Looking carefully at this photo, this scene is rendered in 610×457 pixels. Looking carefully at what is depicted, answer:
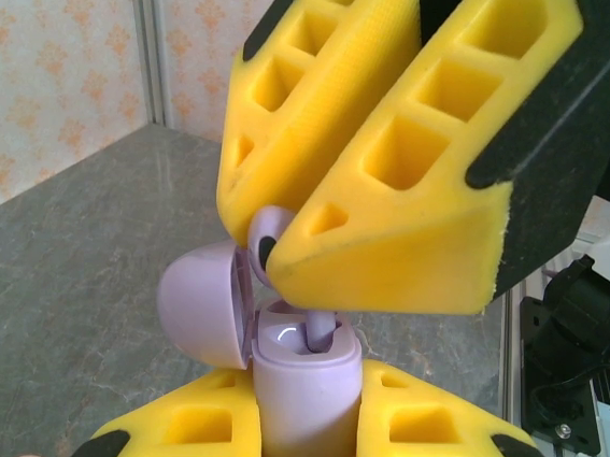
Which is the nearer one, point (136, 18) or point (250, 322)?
point (250, 322)

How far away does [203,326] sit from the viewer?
0.070m

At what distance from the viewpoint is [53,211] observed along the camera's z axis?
0.608 metres

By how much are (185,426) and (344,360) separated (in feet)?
0.092

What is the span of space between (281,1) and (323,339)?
2.74 inches

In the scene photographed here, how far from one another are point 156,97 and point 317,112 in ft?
2.862

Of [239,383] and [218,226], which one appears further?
[218,226]

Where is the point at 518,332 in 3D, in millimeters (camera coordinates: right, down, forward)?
(263, 129, 521)

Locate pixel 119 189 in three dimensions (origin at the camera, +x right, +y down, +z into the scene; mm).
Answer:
(-293, -61, 667)

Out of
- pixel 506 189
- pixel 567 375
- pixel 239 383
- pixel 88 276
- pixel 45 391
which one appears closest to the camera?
pixel 506 189

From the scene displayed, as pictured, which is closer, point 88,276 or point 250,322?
point 250,322

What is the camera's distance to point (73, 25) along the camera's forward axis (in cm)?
66.1

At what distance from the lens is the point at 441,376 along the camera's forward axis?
1.505 ft

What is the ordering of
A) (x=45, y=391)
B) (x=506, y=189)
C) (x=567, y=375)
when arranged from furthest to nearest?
(x=567, y=375) → (x=45, y=391) → (x=506, y=189)

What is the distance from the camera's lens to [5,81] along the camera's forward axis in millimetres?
591

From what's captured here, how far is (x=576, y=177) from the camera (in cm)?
6.7

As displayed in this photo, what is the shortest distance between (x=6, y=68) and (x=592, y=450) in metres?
0.840

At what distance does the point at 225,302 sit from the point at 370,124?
0.037 m

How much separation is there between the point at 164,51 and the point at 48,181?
1.099 ft

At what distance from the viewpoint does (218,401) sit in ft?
0.230

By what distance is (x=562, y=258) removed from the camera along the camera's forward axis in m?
0.648

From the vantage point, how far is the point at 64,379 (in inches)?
16.09

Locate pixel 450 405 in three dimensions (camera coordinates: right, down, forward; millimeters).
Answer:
(23, 29, 68)
